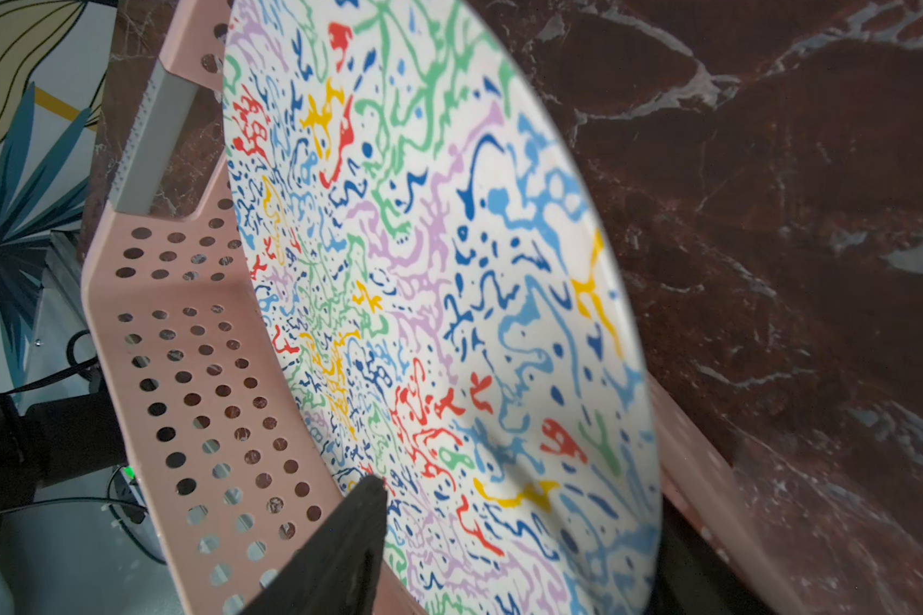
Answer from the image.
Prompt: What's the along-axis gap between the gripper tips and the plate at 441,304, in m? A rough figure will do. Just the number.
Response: 0.03

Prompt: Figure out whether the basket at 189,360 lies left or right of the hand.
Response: left

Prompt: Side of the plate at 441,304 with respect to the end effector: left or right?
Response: left

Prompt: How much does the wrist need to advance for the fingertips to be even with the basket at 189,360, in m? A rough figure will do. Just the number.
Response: 0.11

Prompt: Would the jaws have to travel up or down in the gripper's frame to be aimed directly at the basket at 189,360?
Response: down

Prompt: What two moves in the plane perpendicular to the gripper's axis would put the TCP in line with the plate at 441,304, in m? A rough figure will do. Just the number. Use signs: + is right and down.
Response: -0.02, -0.03

